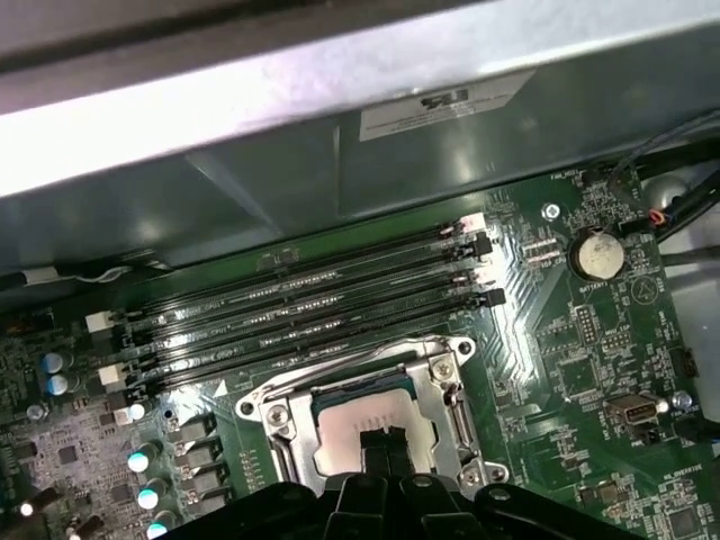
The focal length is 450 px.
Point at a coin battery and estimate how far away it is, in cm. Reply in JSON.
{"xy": [595, 253], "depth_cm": 18.7}
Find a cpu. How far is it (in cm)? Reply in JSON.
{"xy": [367, 415], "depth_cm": 17.9}
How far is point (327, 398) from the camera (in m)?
0.181
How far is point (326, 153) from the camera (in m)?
0.089
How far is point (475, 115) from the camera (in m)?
0.089
